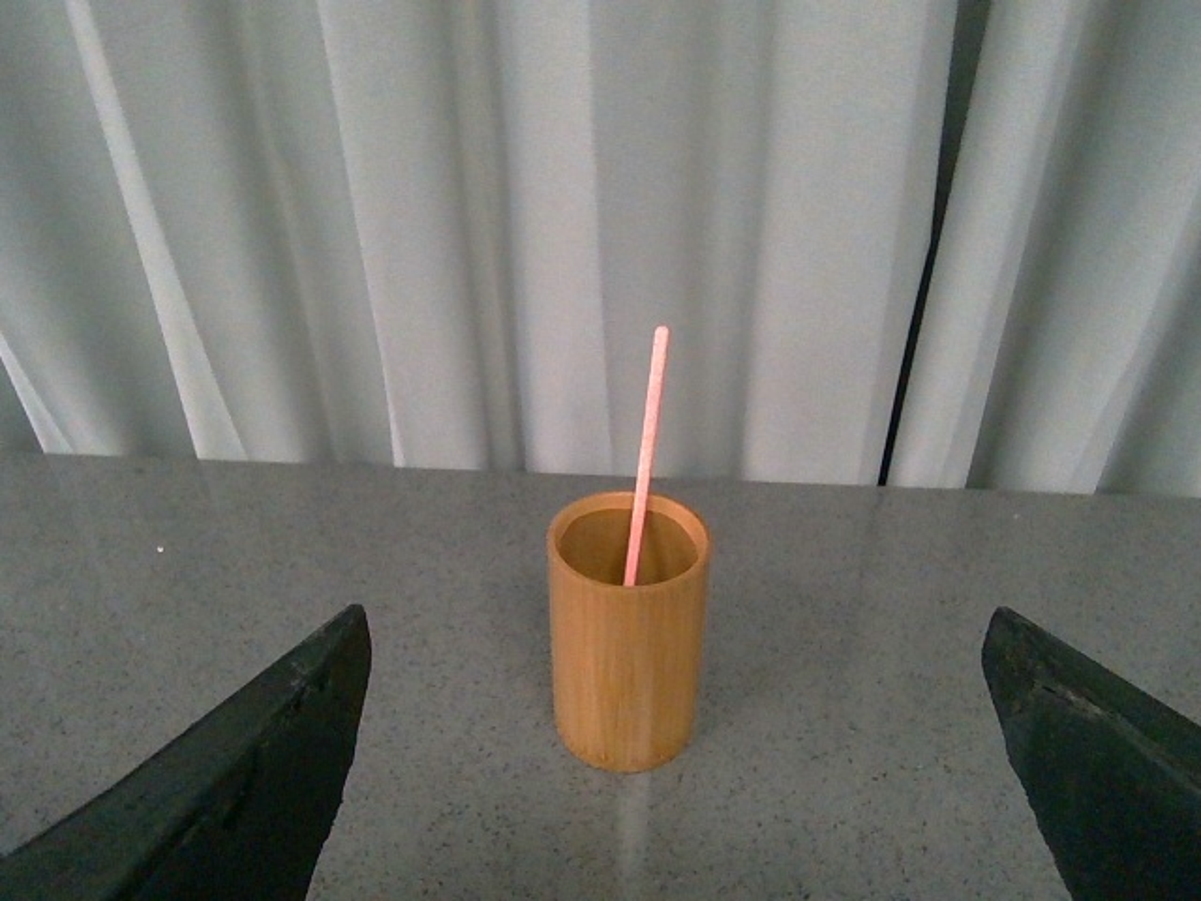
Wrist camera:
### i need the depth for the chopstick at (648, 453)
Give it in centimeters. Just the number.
39.6

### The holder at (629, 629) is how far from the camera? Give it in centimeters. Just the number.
34.7

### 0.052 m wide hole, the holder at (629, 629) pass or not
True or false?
False

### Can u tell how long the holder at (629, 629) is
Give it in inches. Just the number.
5.9

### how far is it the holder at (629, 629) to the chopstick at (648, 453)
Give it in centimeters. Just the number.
9.6

